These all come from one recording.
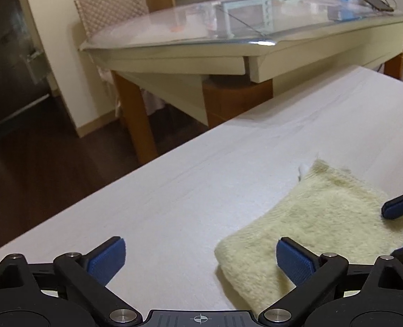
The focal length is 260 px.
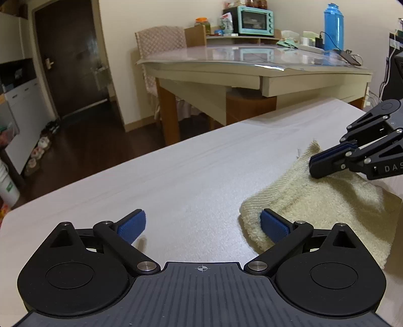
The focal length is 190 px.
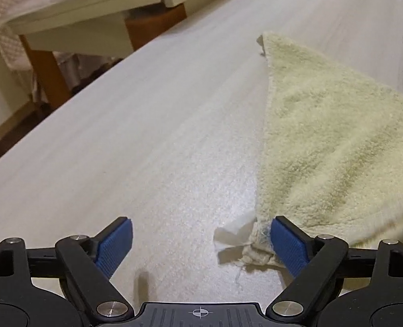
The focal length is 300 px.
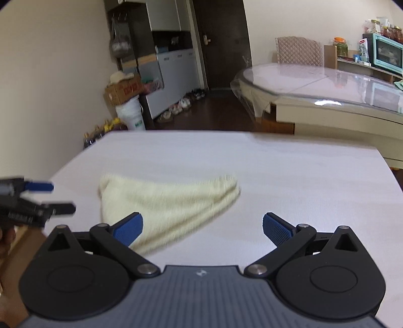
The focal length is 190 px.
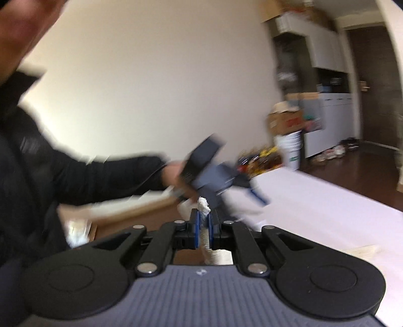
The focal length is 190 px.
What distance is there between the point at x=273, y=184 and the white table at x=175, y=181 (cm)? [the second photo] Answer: approx. 10.7 cm
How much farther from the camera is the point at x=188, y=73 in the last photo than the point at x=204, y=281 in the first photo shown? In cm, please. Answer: 147.5 cm
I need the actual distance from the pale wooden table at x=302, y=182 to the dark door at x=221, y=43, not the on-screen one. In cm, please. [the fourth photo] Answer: approx. 335.7 cm
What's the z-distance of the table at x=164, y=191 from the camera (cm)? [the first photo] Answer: approx. 25.6 cm
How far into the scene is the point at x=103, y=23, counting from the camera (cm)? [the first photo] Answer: approx. 131.2 cm
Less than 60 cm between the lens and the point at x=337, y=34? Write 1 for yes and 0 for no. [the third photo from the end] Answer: 1
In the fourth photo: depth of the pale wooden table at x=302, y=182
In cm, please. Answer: approx. 25.9 cm
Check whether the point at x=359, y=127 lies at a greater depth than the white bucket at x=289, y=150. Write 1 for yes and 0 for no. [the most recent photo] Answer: 1
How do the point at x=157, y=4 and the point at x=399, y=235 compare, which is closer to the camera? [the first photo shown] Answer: the point at x=399, y=235
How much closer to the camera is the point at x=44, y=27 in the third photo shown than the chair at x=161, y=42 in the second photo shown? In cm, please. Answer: 79.4 cm
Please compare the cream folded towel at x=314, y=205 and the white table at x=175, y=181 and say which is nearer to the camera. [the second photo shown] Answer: the cream folded towel
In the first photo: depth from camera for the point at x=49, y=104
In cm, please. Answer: approx. 246.1 cm
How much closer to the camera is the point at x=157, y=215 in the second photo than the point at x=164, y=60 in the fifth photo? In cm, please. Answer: 135.4 cm
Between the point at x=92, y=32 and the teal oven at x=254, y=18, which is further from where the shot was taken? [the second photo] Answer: the point at x=92, y=32
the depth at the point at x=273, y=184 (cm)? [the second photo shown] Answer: approx. 16.7 cm
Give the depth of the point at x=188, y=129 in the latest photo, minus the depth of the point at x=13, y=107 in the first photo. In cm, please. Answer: -63.4 cm
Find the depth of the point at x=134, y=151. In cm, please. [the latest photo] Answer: approx. 167.2 cm
